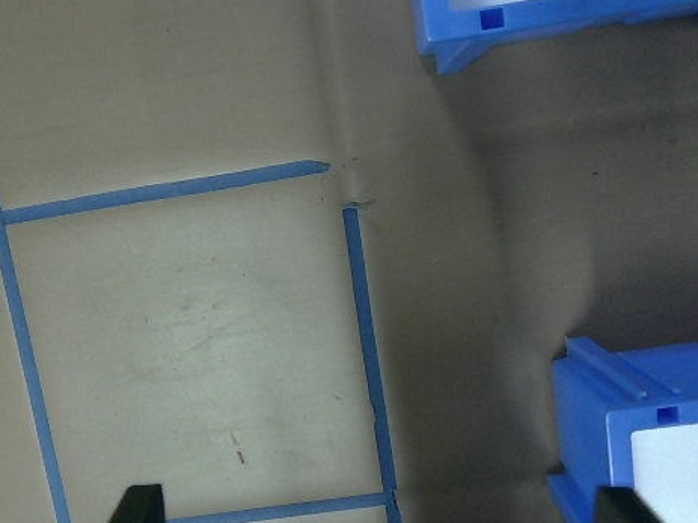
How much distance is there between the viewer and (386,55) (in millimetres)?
455

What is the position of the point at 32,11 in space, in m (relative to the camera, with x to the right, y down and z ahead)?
(-0.209, -0.165, 0.452)

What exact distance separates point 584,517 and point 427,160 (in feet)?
0.804

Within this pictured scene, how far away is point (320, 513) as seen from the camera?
498 mm

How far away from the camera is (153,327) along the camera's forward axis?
480mm

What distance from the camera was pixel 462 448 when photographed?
0.491m

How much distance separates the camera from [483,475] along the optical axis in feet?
1.619

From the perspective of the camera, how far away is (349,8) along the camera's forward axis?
452 mm

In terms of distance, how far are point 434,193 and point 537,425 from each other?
0.578 ft

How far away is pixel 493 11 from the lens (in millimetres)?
319

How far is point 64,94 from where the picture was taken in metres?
0.459

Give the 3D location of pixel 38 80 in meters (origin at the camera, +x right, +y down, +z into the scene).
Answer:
(-0.207, -0.121, 0.458)

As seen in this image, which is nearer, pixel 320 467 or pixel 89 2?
pixel 89 2

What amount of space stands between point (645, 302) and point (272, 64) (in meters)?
0.294

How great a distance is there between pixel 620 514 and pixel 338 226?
1.159 ft

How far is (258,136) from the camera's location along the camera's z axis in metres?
0.462

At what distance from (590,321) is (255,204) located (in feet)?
0.783

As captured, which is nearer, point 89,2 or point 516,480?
point 89,2

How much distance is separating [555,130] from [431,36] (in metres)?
0.174

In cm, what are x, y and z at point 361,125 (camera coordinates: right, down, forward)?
(0.8, -8.9, 46.1)
